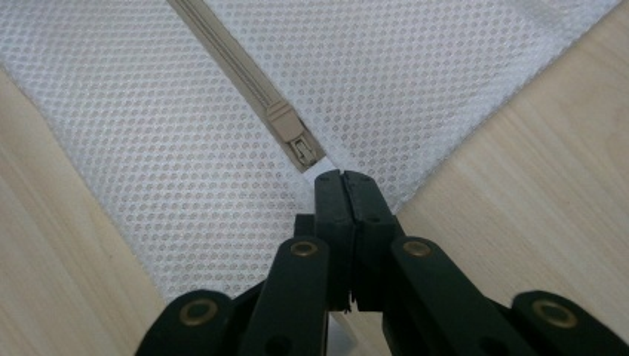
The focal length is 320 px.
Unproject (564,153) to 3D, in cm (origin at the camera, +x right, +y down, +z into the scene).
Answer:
(10.5, -1.0, 13.4)

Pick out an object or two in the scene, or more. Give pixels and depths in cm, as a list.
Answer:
- beige slider [290, 126]: 13.6 cm

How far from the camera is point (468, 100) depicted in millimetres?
138

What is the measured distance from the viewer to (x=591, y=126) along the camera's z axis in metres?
0.14

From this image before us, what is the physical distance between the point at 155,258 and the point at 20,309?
2.41 inches

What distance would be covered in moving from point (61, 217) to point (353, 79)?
0.14 metres

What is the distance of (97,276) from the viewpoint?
13.1cm

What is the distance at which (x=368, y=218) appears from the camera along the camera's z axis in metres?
0.07

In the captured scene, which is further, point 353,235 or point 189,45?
point 189,45

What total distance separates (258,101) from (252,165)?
0.092ft

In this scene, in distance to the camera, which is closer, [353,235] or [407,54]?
[353,235]

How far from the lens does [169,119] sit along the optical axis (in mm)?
139

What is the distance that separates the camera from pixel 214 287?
0.12m

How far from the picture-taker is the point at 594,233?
0.13m

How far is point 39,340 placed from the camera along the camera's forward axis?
12.9 cm

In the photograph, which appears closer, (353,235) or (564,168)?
(353,235)

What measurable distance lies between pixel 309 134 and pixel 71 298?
0.388ft

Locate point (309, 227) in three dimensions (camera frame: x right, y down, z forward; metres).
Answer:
(-0.001, 0.012, 0.077)
